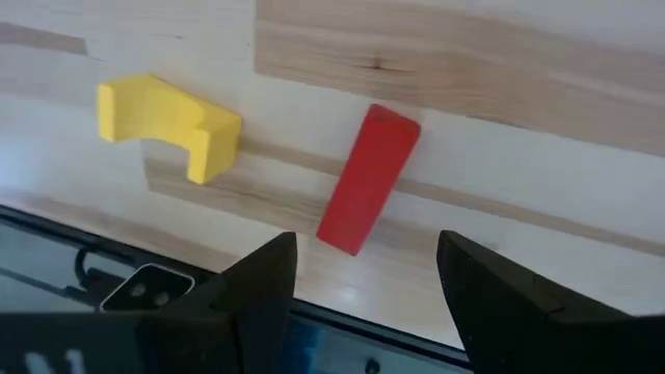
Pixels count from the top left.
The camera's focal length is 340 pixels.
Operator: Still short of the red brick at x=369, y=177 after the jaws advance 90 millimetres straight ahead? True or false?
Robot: false
